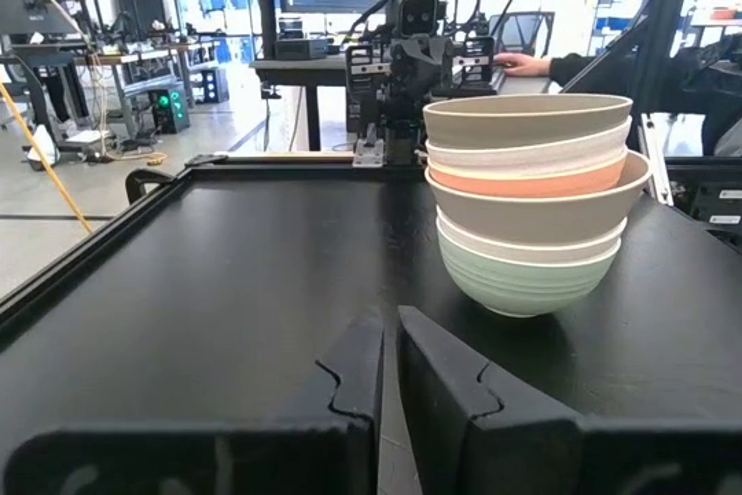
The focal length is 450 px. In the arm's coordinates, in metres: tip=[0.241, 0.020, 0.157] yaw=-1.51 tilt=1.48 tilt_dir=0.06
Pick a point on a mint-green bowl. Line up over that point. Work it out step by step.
Mint-green bowl: at (525, 281)
Spot straight below the gripper: below the picture
Offset right in the picture: about 0.116 m
Offset up in the picture: about 0.193 m
Picture right, in the arm's axes = (cos(yaw), sin(yaw)) = (cos(-1.51), sin(-1.51)) = (0.061, -0.998)
Picture up, in the arm's axes = (-sin(yaw), cos(yaw)) = (0.998, 0.061)
Move = offset right * picture right + offset up * picture up = 0.116 * (0.061, -0.998) + 0.193 * (0.998, 0.061) = (0.200, -0.104) m
Goal = tip + move = (0.241, 0.020) + (0.200, -0.104) = (0.441, -0.084) m
Distance to move = sqrt(0.200^2 + (-0.104)^2) = 0.225 m
Lined up to begin with (within 0.02 m)? 0.225 >= 0.02, so no
